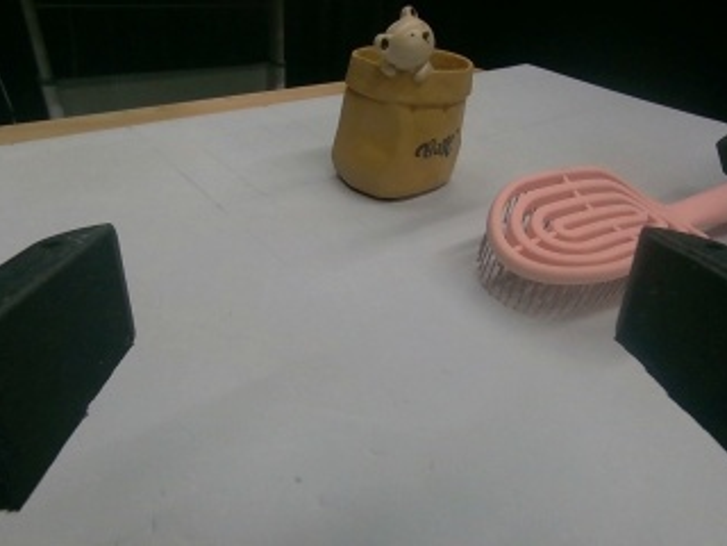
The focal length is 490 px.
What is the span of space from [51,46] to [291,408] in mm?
1643

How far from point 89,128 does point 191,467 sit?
0.36 meters

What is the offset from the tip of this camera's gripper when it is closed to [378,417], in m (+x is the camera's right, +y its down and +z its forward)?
(0.003, 0.055, 0.066)

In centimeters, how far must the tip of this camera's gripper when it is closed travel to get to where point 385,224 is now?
18.1

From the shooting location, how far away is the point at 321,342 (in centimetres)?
20.3

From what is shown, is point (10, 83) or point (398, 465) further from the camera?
point (10, 83)

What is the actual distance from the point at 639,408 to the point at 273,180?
0.24 meters

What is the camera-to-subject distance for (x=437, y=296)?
235mm

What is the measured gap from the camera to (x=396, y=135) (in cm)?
28.7

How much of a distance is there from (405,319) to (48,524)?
0.14m

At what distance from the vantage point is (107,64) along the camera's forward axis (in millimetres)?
1494

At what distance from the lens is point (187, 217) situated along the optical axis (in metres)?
0.27

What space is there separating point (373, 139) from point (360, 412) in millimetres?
174

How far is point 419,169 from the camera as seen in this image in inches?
11.91

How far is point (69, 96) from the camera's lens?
1.47 metres

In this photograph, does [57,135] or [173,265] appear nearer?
[173,265]

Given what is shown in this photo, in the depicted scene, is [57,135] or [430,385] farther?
[57,135]

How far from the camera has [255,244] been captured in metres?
0.26

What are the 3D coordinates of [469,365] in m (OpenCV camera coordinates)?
(0.042, 0.037, 0.200)

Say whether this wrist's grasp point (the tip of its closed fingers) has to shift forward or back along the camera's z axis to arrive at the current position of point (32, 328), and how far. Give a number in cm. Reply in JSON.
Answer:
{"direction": "back", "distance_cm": 4.7}

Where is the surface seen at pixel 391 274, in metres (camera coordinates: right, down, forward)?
(0.014, 0.001, 0.246)

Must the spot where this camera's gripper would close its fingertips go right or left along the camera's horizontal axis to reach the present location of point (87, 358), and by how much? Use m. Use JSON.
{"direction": "left", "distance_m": 0.043}

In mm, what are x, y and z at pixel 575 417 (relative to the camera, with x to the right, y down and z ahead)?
(78, 53, 183)

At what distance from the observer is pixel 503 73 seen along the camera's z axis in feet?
2.03

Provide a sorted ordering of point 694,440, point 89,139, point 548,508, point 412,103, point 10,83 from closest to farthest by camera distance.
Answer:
point 548,508
point 694,440
point 412,103
point 89,139
point 10,83

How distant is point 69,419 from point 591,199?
252mm

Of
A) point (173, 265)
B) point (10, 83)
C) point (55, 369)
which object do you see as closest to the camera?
point (55, 369)
